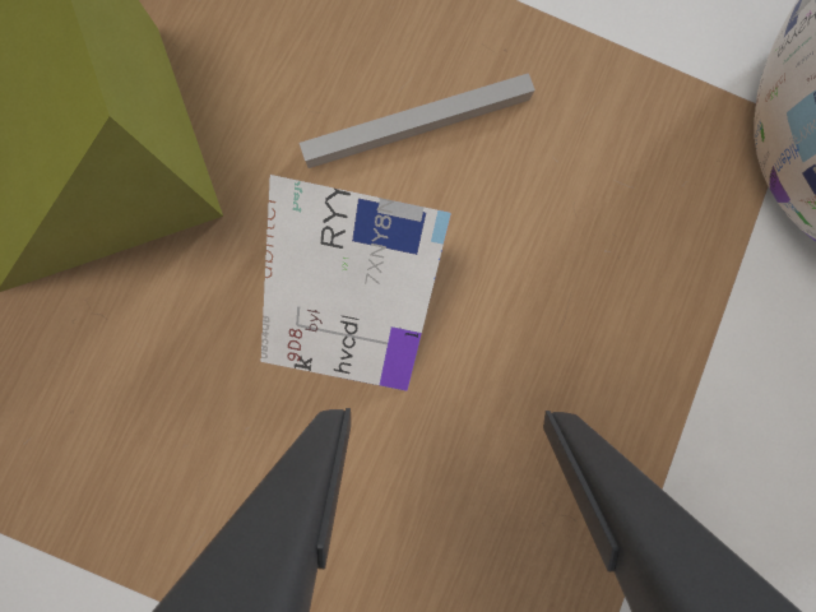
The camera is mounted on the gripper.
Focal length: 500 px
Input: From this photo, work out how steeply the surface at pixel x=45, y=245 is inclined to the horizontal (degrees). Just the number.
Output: 90
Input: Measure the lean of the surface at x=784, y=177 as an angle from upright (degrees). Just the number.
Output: 22
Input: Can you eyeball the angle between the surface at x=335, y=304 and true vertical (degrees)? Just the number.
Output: 54
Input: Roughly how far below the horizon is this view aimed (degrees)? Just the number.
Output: 83
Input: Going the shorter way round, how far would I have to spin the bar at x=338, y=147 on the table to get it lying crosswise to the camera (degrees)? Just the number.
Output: 19
